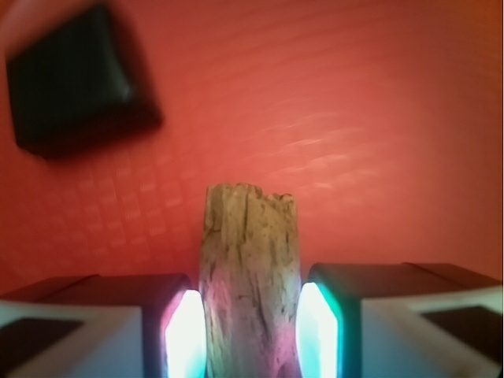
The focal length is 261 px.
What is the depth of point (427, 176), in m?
0.09
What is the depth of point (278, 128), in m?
0.09
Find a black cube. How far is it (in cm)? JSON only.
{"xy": [79, 79], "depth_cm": 7.9}
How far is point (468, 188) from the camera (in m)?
0.09
